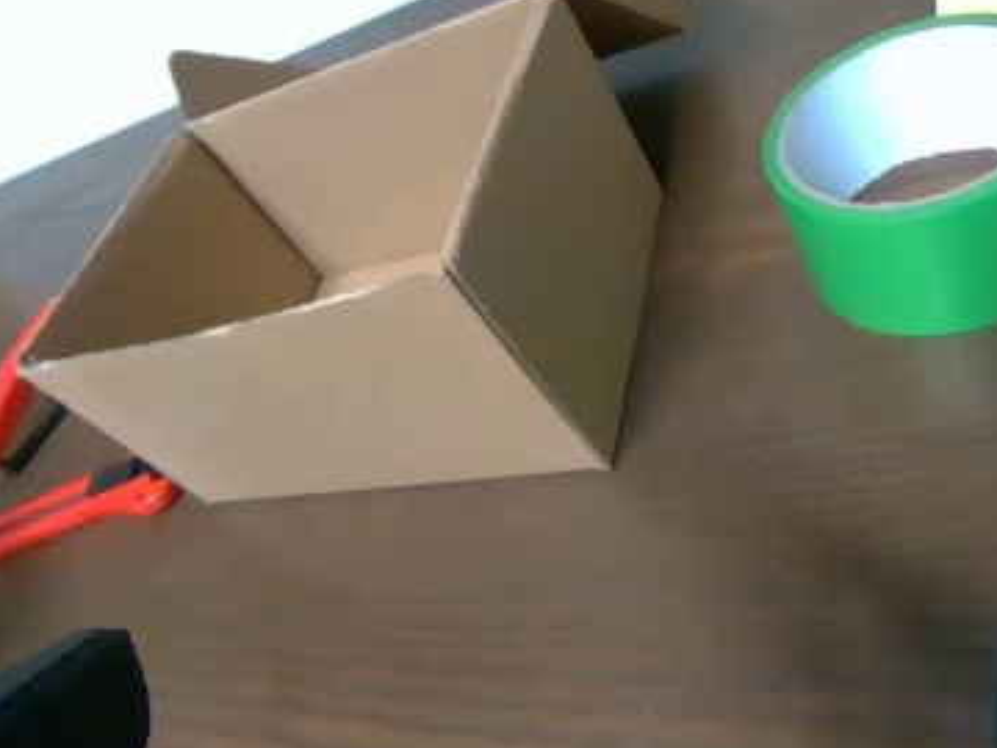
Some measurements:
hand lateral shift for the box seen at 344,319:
Left by 6 centimeters
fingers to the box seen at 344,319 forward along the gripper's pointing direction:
16 centimeters
